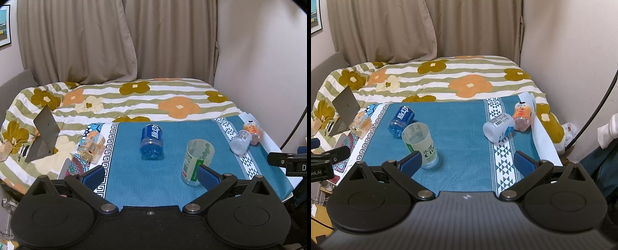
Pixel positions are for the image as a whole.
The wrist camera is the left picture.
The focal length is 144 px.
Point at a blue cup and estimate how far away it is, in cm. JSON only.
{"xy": [151, 141], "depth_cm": 37.6}
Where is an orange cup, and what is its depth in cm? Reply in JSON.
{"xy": [253, 131], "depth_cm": 40.6}
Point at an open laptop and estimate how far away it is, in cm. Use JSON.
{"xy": [43, 132], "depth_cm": 60.0}
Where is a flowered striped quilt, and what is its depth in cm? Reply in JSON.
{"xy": [134, 100], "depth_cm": 104.8}
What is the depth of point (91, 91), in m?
1.187
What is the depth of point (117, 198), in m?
0.314
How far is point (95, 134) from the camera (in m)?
0.406
